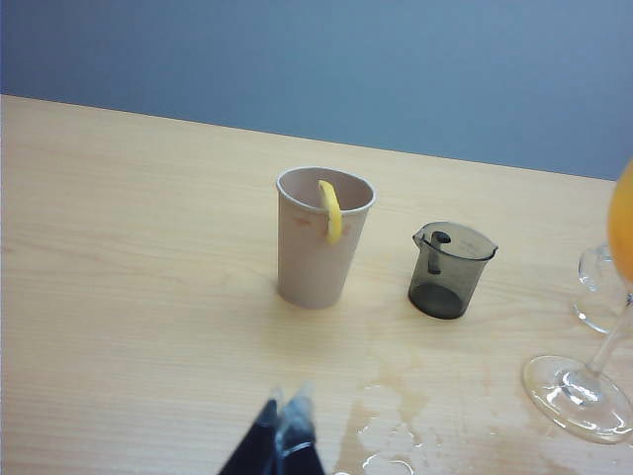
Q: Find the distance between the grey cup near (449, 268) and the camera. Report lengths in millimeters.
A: It's 339 mm away.
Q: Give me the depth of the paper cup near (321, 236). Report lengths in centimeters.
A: Roughly 30.3 cm from the viewpoint.
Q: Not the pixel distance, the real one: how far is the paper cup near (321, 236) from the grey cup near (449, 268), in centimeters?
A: It's about 10.5 cm.
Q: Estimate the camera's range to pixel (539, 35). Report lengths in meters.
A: 0.632 m, roughly.
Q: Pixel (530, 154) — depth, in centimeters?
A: 72.3 cm.
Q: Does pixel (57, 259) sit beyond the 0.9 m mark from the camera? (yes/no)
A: No.
